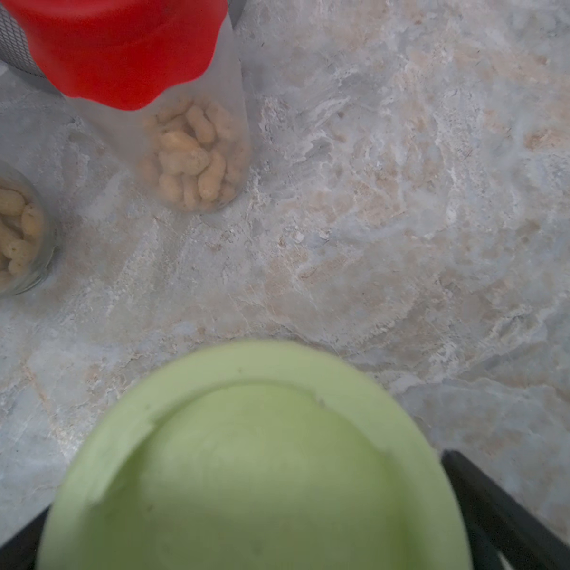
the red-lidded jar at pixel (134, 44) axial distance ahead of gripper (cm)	5.6
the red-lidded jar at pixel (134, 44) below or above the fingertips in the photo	above
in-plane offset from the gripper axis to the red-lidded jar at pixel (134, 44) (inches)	1.9 to the left / 4.2 up
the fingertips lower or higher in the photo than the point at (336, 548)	higher
